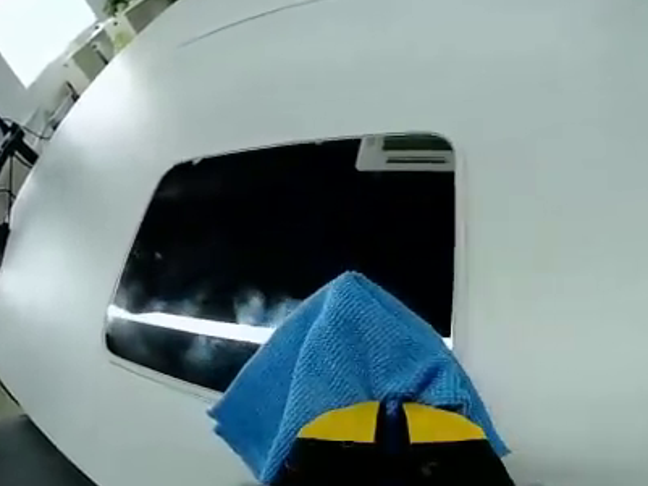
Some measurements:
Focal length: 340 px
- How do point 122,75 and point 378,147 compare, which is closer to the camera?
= point 378,147
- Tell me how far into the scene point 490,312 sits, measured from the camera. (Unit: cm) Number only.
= 13.4
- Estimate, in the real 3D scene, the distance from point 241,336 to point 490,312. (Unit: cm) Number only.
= 12.0
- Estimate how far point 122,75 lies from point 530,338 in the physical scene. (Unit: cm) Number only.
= 78.8
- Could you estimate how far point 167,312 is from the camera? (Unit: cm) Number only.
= 19.0
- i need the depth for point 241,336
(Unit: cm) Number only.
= 16.4
